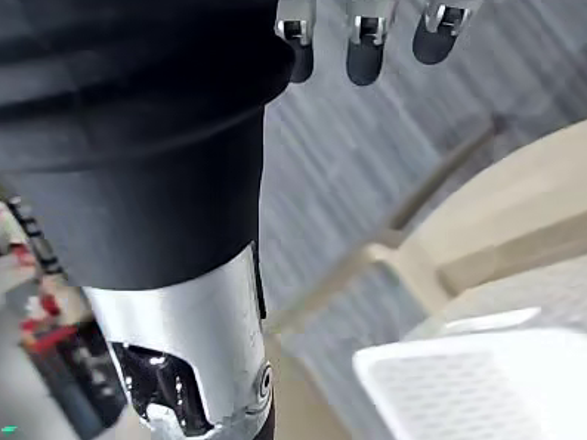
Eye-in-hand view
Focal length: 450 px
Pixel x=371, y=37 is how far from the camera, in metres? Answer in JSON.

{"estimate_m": 0.174}

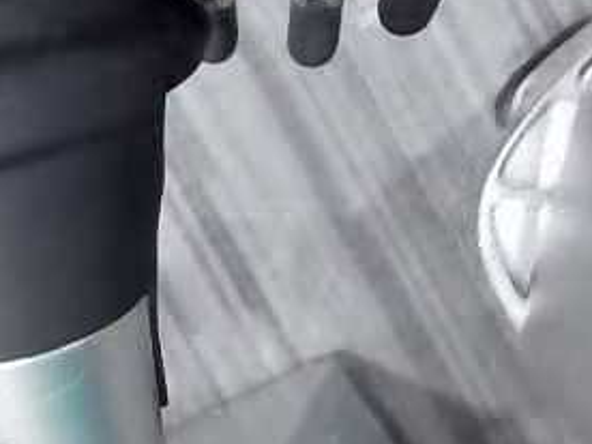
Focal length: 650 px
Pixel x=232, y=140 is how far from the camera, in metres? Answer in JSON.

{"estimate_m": 0.662}

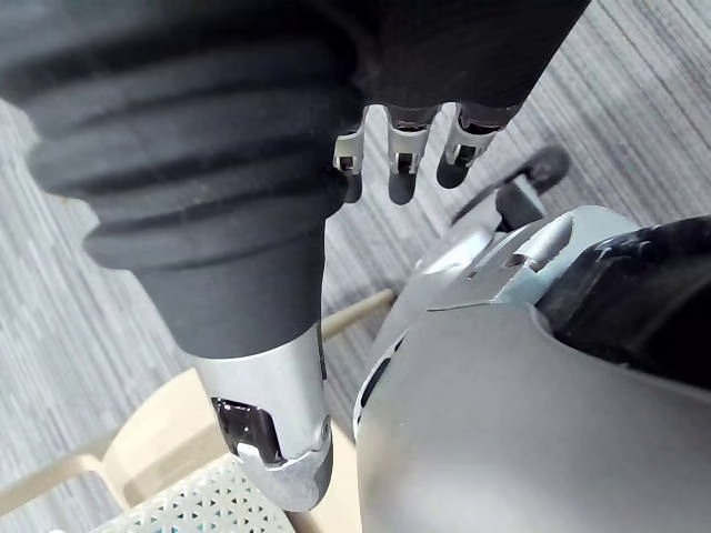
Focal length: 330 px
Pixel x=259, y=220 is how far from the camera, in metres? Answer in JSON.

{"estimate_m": 0.056}

